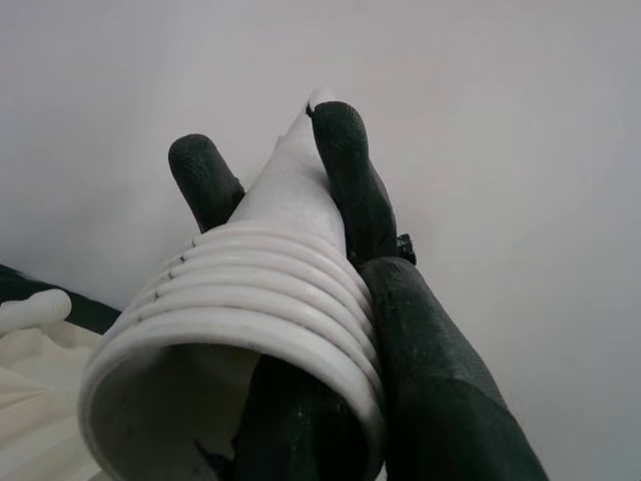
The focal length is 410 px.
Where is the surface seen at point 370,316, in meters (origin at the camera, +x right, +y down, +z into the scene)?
(0.007, 0.012, 0.067)

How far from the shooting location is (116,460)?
0.206ft

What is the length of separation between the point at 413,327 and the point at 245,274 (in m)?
0.026

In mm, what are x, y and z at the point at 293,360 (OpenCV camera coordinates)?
(-4, 15, 54)

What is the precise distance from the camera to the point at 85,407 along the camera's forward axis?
0.060 metres

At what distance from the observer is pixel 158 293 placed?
0.202 feet

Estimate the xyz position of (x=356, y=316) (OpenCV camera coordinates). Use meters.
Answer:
(0.005, 0.011, 0.063)

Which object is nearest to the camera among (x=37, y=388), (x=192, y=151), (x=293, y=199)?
(x=293, y=199)

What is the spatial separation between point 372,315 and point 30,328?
0.619 meters

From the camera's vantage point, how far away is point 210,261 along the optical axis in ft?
0.206

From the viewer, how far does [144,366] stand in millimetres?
62

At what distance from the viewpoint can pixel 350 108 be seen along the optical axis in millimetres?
116

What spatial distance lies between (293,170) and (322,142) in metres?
0.013

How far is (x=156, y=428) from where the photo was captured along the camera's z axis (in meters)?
0.066

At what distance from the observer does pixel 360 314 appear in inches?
2.51

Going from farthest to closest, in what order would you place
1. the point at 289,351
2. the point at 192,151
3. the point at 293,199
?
the point at 192,151 > the point at 293,199 > the point at 289,351

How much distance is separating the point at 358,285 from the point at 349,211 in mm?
48

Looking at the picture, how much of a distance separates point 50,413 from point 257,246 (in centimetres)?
47.0

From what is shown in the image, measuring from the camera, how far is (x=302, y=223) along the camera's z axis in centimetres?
8.9

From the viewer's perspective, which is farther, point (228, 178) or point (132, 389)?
point (228, 178)

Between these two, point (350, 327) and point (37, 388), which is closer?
point (350, 327)

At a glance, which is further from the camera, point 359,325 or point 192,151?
point 192,151
